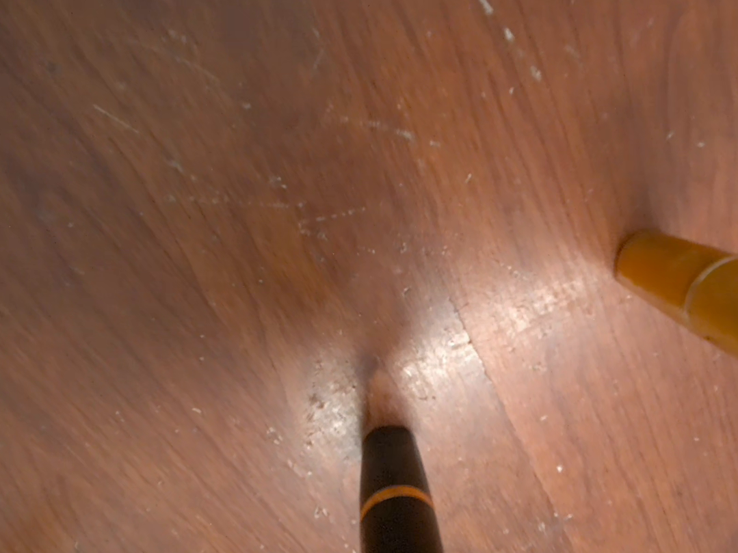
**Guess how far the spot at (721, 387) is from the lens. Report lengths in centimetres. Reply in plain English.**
The depth of the spot at (721, 387) is 14.4 centimetres.

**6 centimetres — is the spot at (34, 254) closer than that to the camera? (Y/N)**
N

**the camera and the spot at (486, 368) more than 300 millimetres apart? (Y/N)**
N

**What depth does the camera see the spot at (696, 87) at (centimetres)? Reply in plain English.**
The range from the camera to the spot at (696, 87) is 11.9 centimetres.

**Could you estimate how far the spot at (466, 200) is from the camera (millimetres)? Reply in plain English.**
Measured from the camera, the spot at (466, 200) is 126 millimetres away.

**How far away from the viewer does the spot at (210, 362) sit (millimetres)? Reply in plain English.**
The spot at (210, 362) is at a depth of 137 millimetres.

